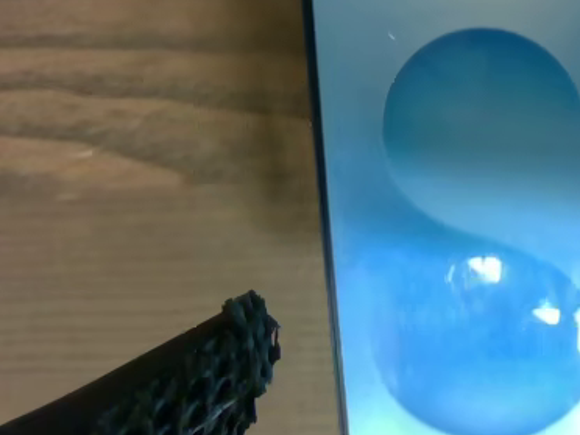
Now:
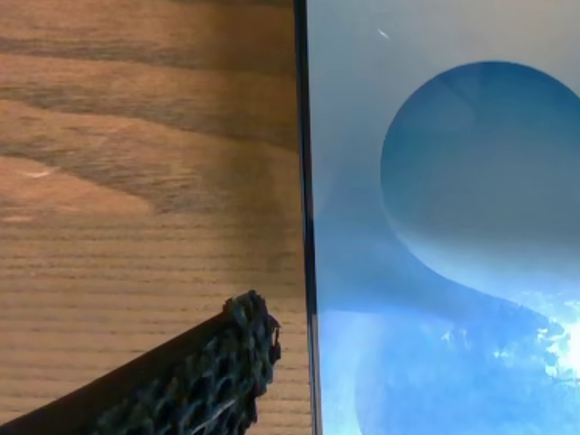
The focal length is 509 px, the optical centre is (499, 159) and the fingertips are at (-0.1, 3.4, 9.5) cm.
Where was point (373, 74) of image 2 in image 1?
[373, 45]
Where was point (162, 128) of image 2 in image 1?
[191, 107]
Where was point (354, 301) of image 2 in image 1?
[366, 251]
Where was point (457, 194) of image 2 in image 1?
[453, 149]
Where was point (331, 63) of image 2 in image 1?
[337, 39]
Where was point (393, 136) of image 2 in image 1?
[394, 100]
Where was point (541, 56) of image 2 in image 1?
[519, 23]
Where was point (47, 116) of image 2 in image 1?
[89, 102]
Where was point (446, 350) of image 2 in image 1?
[451, 293]
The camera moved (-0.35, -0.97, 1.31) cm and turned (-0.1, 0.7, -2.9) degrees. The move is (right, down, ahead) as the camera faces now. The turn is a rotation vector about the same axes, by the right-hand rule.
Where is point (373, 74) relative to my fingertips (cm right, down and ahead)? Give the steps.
In image 1: (373, 45)
Lens distortion: small
With the camera's turn undone = (373, 45) rotated by (0.1, -0.7, 2.9) degrees = (372, 37)
Disparity in y = 37 − 74 = -37 px
Pixels from centre = 37 − 159 = -122 px
Depth = (focal length × move down − pixels from centre × move ahead) ÷ disparity = (509 × (-0.97) − (-122) × 1.31) ÷ (-37) = (-493.73 − (-159.82)) ÷ (-37) = -333.91 ÷ (-37) = 9.0 cm
Right of the camera = (x − centre x) × depth ÷ focal length = (373 − 499) × 9.0 ÷ 509 = -2.2 cm
Down from the camera = (y − centre y) × depth ÷ focal length = (74 − 159) × 9.0 ÷ 509 = -1.5 cm
Offset = (right, down, depth) − fingertips = (-2.2, -1.5, 9.0) − (-0.1, 3.4, 9.5) = (-2.1, -4.9, -0.5) cm
Between the fingers? no
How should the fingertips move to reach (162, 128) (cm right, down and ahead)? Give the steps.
In image 1: (191, 107)
Lens distortion: small
With the camera's turn undone = (191, 107) rotated by (0.1, -0.7, 2.9) degrees = (185, 90)
Disparity in y = 90 − 128 = -38 px
Pixels from centre = 90 − 159 = -69 px
Depth = (focal length × move down − pixels from centre × move ahead) ÷ disparity = (509 × (-0.97) − (-69) × 1.31) ÷ (-38) = (-493.73 − (-90.39)) ÷ (-38) = -403.34 ÷ (-38) = 10.6 cm
Right of the camera = (x − centre x) × depth ÷ focal length = (162 − 499) × 10.6 ÷ 509 = -7.0 cm
Down from the camera = (y − centre y) × depth ÷ focal length = (128 − 159) × 10.6 ÷ 509 = -0.6 cm
Offset = (right, down, depth) − fingertips = (-7.0, -0.6, 10.6) − (-0.1, 3.4, 9.5) = (-6.9, -4.0, 1.1) cm
Between the fingers? no
